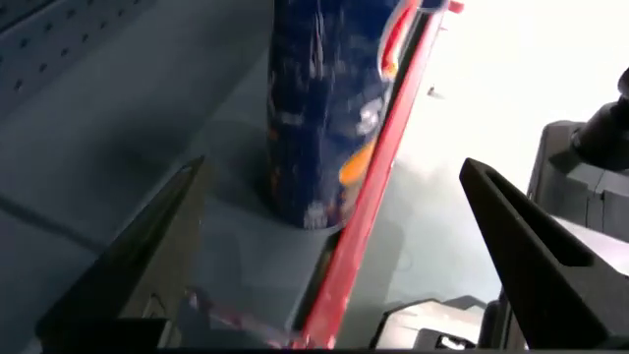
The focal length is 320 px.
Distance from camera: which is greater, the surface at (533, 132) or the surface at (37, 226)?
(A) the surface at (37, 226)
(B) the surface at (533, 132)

B

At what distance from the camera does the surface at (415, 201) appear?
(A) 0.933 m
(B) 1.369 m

B

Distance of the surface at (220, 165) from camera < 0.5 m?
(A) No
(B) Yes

B

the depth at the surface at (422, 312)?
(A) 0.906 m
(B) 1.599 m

A

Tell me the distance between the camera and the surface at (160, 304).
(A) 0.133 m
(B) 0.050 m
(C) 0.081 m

C

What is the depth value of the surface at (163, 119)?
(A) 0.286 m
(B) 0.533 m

A

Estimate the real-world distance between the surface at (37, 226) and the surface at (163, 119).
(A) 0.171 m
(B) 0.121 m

B

